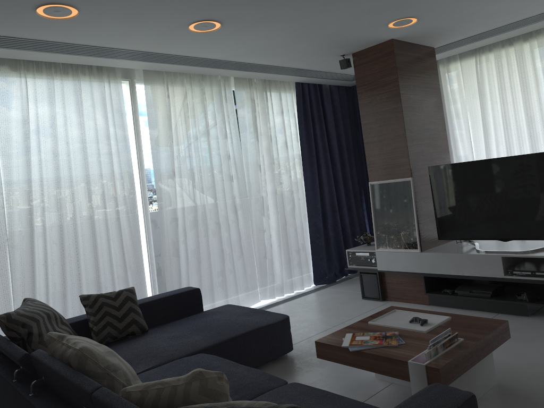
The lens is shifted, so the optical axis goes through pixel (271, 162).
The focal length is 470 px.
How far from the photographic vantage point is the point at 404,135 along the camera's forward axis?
176 inches

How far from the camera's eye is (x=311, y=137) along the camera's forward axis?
5.99 meters

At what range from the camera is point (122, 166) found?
4.40m

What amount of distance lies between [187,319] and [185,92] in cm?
227

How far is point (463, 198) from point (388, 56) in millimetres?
1521

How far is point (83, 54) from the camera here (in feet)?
12.7

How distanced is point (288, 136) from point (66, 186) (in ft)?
8.87

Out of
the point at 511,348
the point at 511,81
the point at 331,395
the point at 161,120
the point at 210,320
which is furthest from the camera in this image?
the point at 511,81

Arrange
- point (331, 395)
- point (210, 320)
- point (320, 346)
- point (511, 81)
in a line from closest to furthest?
1. point (331, 395)
2. point (320, 346)
3. point (210, 320)
4. point (511, 81)

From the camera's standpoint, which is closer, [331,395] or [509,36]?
[331,395]

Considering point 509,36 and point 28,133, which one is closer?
point 28,133

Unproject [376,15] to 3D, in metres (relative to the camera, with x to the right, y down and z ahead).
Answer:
(0.85, -1.19, 3.79)

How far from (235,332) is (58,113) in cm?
242

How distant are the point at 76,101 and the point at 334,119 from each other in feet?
11.4

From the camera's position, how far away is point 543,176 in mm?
3737

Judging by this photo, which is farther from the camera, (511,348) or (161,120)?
(161,120)

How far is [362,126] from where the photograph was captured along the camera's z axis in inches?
190

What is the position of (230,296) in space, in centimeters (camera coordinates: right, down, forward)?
(-44, 143, 497)

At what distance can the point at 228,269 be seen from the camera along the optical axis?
5.00 m

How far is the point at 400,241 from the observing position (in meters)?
4.53

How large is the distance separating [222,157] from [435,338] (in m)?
3.18

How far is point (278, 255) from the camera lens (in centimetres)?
544

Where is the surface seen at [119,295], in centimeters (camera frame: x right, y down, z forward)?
(-114, 99, 351)
